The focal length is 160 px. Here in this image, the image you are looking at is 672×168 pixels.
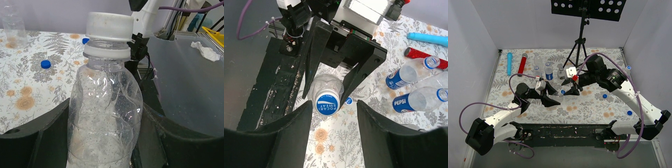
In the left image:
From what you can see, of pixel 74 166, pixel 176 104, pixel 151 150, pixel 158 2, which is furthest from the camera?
pixel 176 104

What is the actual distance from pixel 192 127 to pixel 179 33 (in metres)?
0.570

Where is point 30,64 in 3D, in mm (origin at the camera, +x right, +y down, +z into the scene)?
(-262, -62, 501)

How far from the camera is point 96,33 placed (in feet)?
0.301

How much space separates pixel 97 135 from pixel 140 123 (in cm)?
3.3

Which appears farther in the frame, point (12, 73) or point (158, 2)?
point (12, 73)

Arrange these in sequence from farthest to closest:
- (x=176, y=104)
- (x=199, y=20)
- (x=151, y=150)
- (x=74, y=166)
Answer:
1. (x=199, y=20)
2. (x=176, y=104)
3. (x=74, y=166)
4. (x=151, y=150)

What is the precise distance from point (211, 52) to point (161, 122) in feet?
2.508

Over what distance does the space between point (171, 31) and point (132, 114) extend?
751 mm

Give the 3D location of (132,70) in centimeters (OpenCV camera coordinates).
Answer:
(6.6, -4.5, 52.6)

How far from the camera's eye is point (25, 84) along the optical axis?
0.443m

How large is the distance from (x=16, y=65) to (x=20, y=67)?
0.057ft

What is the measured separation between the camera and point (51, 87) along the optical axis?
1.482ft

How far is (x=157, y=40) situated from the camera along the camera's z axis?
751 mm

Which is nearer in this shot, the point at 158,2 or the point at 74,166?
the point at 74,166

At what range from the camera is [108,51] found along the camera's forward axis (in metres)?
0.094

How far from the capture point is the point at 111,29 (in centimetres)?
9.0

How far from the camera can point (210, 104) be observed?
50.9cm

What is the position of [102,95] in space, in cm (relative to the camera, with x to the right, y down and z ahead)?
(-0.6, 0.7, 10.0)

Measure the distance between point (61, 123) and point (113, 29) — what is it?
66 mm

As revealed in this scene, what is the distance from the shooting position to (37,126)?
0.080 metres

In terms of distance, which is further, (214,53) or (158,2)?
(214,53)

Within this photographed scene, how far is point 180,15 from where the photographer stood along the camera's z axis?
2.316ft
